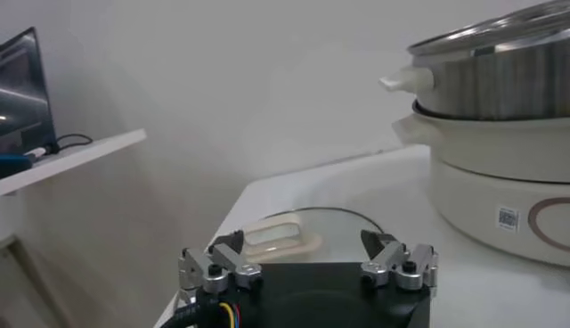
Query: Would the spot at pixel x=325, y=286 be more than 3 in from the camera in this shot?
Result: Yes
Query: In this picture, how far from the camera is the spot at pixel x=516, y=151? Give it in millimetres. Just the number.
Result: 235
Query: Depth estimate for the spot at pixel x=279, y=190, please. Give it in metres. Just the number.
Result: 0.644
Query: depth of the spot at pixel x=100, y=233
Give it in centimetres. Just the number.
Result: 91.1
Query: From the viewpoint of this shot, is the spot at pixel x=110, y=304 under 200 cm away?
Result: Yes
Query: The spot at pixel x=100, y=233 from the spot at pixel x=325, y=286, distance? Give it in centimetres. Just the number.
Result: 98.4
